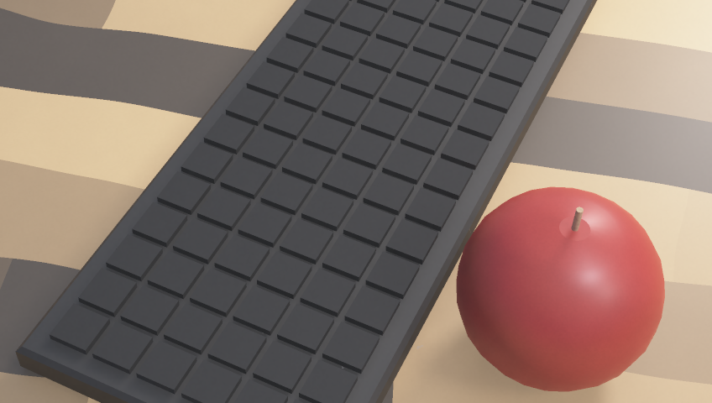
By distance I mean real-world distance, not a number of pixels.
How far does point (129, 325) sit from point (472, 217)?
0.479 ft

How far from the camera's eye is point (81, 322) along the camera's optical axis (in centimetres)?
44.7

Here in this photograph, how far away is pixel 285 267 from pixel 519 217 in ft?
0.32

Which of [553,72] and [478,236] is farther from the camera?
[553,72]

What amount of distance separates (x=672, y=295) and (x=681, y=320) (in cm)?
1.2

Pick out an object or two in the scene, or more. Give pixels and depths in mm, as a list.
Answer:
- keyboard (311, 207): 487 mm

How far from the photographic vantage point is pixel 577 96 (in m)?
0.56

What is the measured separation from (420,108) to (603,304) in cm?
15.4

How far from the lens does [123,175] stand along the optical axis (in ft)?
1.70

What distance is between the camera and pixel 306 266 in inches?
18.41

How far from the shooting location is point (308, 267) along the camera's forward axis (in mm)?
467

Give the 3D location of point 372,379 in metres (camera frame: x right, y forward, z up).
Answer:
(0.006, 0.438, -0.066)

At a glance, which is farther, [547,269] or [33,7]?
[33,7]

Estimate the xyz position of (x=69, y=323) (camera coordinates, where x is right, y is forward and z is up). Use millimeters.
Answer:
(-108, 447, -46)

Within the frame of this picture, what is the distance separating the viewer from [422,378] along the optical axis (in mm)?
456

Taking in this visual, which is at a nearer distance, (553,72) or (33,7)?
(553,72)

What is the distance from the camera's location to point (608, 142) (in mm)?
540

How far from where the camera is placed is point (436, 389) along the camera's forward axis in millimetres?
452
